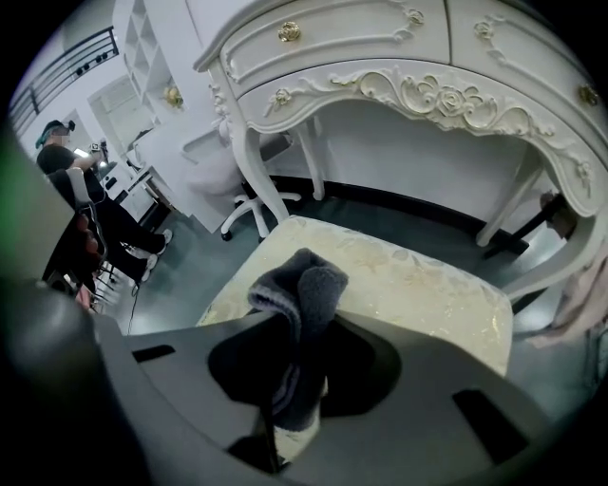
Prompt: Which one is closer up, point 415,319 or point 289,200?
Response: point 415,319

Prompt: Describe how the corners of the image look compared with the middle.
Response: Dark, with black vignetting

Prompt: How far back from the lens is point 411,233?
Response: about 62.8 cm

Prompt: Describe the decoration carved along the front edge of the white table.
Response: Raised floral scrollwork

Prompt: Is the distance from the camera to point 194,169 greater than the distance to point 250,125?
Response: yes

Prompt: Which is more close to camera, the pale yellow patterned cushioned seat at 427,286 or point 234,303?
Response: the pale yellow patterned cushioned seat at 427,286

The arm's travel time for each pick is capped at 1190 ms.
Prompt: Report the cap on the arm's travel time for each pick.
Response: 1190 ms

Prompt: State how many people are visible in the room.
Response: One person is visible.

